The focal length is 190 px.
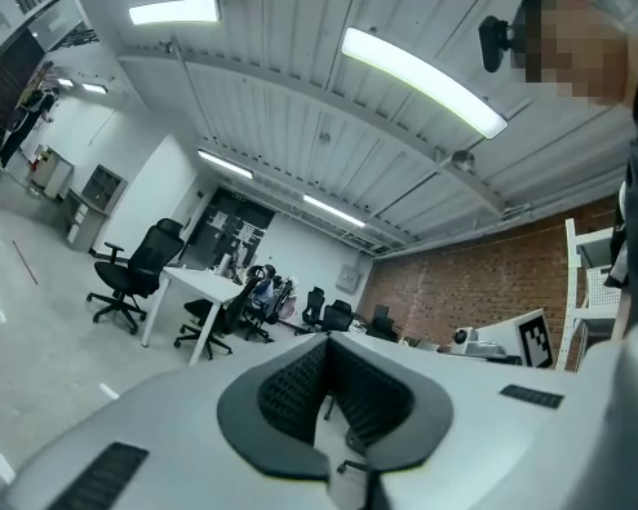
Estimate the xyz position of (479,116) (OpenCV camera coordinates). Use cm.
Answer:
(98.7, -83.7, 81.2)

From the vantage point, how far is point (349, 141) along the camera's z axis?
1999mm

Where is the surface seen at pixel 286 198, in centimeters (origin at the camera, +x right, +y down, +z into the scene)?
(-68.4, -116.7, 388.2)

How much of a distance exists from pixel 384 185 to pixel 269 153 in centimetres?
184.6

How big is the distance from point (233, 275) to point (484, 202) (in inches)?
124.37

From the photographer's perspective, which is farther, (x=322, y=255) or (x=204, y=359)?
(x=322, y=255)

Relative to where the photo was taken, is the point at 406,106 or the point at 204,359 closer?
the point at 406,106

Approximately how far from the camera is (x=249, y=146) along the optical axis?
283.0cm

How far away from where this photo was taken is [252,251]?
13.979 feet

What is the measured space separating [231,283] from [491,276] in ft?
9.417

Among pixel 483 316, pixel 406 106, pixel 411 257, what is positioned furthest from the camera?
pixel 411 257

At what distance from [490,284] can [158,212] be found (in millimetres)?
5015

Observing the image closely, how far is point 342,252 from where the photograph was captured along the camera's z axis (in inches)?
170.85

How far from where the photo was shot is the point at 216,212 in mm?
4270

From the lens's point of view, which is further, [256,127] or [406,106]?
[256,127]

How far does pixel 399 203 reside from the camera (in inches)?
106.58

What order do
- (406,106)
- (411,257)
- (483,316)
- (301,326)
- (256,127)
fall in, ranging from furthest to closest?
1. (301,326)
2. (411,257)
3. (256,127)
4. (483,316)
5. (406,106)

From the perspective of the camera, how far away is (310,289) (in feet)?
13.878

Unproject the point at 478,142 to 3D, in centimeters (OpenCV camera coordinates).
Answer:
(139.9, -96.9, 124.8)

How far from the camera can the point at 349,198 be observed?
319.0 centimetres

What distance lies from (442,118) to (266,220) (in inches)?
152.66

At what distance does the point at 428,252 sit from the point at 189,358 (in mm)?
3368

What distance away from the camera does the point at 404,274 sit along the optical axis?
3.261 metres
